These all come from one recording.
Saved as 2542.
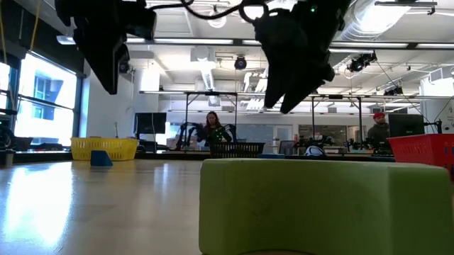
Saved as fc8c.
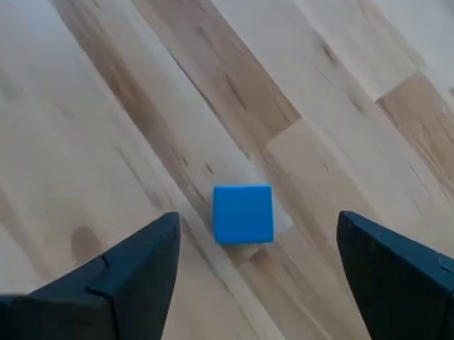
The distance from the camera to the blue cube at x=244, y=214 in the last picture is 0.175m.
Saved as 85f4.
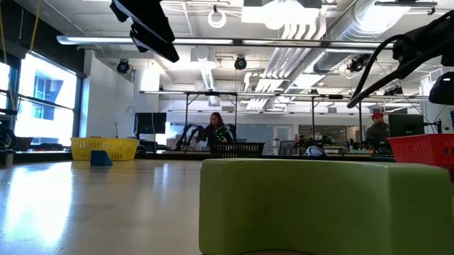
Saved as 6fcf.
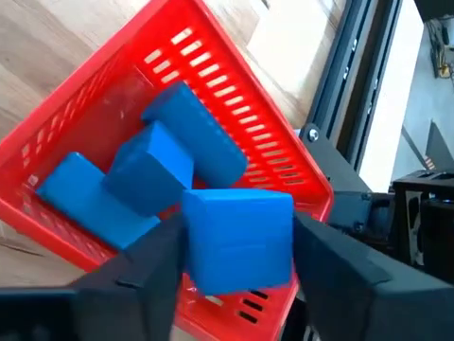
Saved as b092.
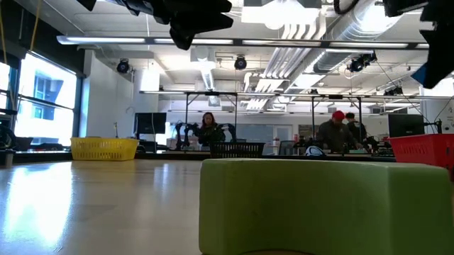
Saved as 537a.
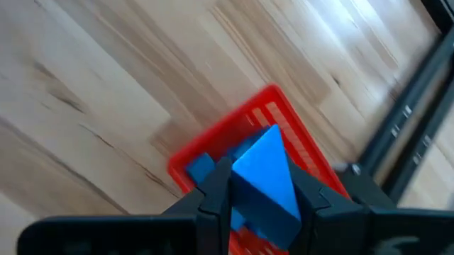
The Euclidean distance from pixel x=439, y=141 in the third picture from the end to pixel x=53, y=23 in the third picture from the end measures 3.891m.
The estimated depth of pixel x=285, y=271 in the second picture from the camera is 0.200m.
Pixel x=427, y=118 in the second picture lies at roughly 0.213m from the camera.
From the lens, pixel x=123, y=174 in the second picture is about 0.209m away.
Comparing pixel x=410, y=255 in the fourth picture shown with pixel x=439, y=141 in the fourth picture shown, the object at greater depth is pixel x=439, y=141 in the fourth picture shown.
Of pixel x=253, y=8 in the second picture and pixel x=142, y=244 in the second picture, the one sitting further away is pixel x=253, y=8 in the second picture.
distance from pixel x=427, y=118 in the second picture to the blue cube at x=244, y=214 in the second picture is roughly 0.137m
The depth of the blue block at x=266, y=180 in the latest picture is 0.079m.
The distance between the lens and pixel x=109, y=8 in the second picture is 0.225m.
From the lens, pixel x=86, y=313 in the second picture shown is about 0.052m away.
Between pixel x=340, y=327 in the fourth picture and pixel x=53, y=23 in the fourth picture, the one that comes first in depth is pixel x=340, y=327 in the fourth picture.
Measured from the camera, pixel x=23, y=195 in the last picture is 0.180m away.
